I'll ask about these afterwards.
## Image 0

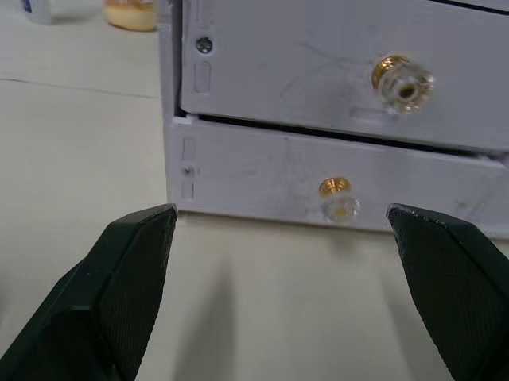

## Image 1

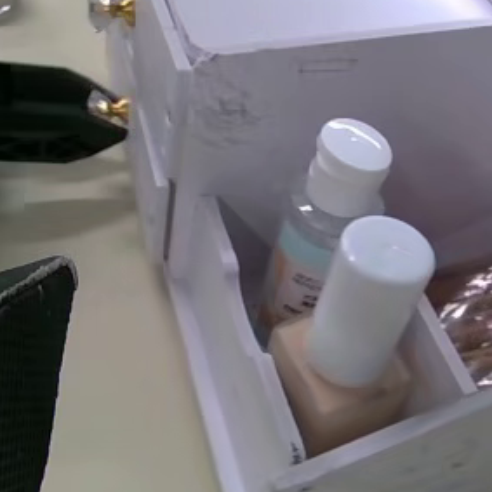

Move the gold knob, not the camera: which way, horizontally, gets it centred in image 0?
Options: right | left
left

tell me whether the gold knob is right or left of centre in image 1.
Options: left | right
left

